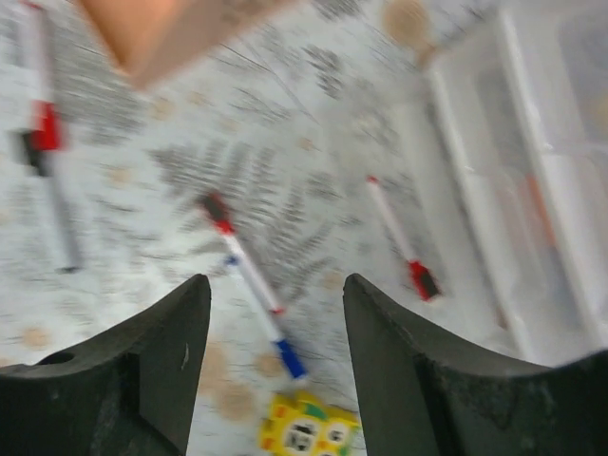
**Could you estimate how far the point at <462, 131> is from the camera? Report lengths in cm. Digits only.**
25.9

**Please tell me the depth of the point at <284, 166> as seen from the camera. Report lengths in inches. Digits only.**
12.4

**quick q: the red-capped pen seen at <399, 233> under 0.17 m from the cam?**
no

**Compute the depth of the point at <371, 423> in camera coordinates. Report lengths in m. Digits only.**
0.107

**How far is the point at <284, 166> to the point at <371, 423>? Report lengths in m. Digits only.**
0.233

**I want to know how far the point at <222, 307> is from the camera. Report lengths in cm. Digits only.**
30.8

